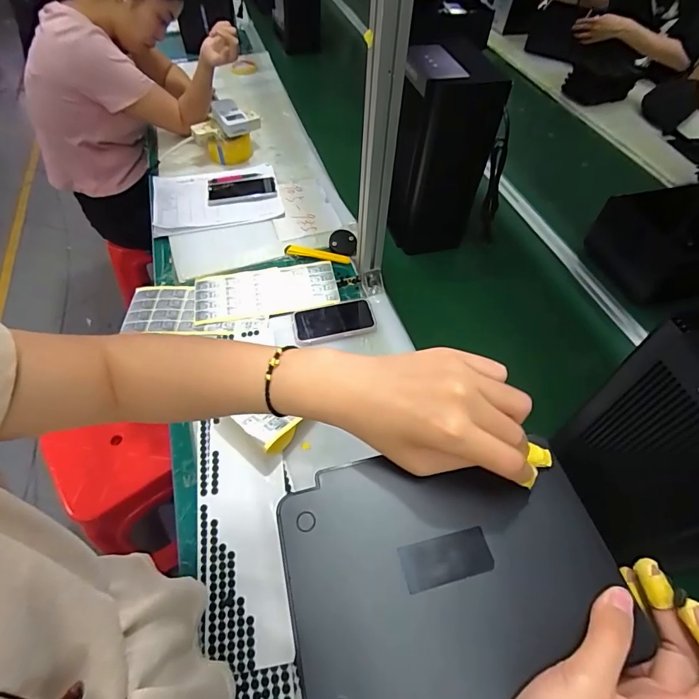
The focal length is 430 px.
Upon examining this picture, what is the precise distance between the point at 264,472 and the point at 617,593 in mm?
483

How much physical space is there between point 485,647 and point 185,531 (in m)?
0.485

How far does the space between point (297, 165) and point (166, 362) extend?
0.924 meters

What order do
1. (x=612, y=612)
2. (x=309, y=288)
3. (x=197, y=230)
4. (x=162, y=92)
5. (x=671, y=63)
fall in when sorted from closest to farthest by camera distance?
(x=612, y=612) < (x=309, y=288) < (x=197, y=230) < (x=162, y=92) < (x=671, y=63)

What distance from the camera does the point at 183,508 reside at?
0.628m

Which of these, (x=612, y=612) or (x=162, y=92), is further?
(x=162, y=92)

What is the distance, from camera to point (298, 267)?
0.883 meters

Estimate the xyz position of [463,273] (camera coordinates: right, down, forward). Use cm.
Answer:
(24.4, -16.7, 91.1)

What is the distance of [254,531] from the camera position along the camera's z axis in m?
0.602

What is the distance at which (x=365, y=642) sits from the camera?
0.248m

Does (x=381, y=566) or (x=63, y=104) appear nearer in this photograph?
(x=381, y=566)

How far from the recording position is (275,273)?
0.871 m

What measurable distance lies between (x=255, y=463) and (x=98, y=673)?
362mm

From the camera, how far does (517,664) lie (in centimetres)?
23.8

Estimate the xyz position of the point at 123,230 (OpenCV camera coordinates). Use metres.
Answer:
(-0.690, -0.367, 1.276)

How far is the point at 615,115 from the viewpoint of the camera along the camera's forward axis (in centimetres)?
131.1

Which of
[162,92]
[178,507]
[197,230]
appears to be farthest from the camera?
[162,92]

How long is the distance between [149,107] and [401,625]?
3.954 feet

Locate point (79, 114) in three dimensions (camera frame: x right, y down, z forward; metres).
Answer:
(-0.661, -0.575, 1.006)

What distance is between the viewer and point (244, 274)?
86.7 centimetres

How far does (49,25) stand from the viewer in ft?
2.990

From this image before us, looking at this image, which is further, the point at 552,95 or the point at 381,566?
the point at 552,95

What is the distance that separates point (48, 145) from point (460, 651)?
1.407 metres
